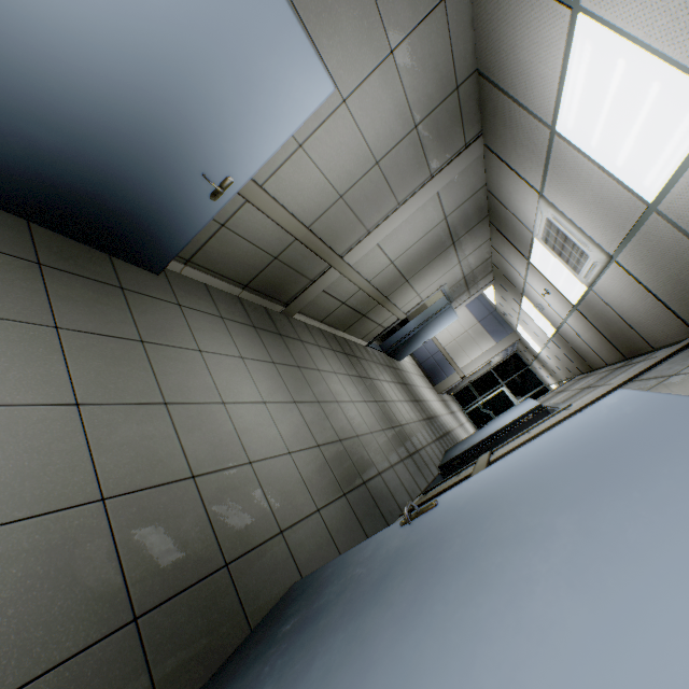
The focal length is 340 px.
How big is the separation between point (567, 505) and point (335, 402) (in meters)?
3.56

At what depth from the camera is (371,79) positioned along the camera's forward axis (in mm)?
2764

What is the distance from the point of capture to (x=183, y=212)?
2.62 m

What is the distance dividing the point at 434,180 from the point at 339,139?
162 cm

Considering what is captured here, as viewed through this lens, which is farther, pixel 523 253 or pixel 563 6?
pixel 523 253

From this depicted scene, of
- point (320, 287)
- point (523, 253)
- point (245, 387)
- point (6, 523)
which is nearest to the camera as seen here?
point (6, 523)

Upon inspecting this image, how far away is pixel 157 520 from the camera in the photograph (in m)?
1.67

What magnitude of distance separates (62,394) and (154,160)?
5.10 ft

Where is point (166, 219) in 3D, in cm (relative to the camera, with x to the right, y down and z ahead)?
(-134, -94, 259)

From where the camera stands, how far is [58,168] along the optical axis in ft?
6.69

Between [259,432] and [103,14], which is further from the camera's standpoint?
[259,432]

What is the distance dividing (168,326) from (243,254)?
1.25 m

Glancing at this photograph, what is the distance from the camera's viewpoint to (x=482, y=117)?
371 centimetres

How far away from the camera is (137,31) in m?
1.75

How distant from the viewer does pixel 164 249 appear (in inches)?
109

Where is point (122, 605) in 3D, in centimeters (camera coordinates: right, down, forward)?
(-88, 103, 136)

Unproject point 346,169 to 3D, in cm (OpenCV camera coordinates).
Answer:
(2, -172, 338)

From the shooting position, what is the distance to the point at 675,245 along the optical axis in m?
2.57

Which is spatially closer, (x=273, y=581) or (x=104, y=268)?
(x=273, y=581)

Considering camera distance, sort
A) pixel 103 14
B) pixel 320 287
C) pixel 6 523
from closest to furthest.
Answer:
pixel 6 523
pixel 103 14
pixel 320 287

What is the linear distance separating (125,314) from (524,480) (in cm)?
254

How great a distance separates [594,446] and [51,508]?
2.03 m

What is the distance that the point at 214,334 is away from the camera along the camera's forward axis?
313cm
